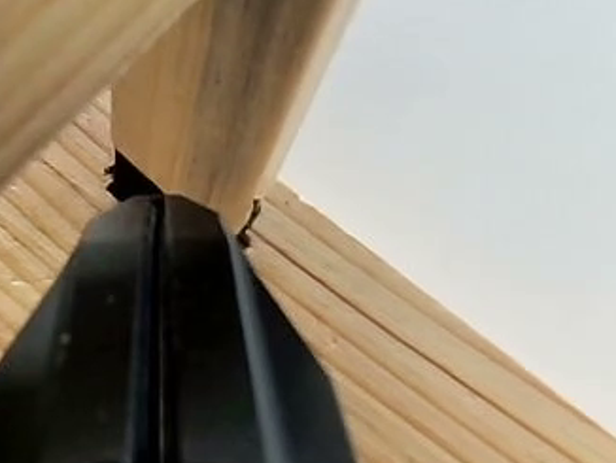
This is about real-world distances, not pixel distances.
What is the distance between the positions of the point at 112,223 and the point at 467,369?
0.114 m

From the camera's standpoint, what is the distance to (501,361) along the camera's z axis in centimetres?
16.9

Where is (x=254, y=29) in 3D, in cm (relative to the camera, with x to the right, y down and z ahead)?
(-0.8, -3.1, 8.7)

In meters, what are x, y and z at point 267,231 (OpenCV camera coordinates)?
(-0.011, 0.000, 0.159)

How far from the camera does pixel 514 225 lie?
0.189m

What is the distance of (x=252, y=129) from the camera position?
0.345 ft

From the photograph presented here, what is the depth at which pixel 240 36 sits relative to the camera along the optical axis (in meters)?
0.089

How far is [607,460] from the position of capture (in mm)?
170

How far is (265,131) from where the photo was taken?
4.11 inches

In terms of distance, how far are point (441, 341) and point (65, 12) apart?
13.8cm

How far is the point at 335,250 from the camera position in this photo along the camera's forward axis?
0.531ft

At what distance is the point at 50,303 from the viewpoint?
69 millimetres

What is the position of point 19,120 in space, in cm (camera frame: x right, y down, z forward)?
(-3.0, -1.2, 5.5)

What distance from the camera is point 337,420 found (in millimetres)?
65
